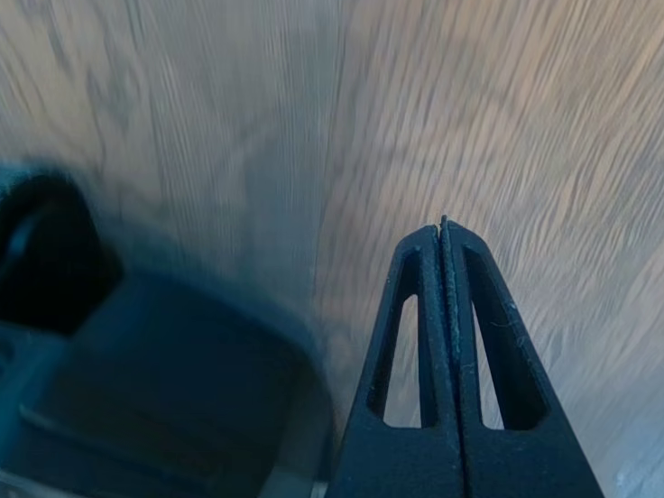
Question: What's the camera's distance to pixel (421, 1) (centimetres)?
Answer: 32.6 cm.

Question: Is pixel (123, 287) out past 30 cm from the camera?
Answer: Yes.

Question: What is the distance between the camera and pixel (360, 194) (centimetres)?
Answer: 43.1 cm.

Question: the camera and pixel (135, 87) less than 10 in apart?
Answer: No.

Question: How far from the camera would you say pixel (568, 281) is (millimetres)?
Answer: 437 mm.

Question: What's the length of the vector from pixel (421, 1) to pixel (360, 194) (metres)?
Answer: 0.147 m.

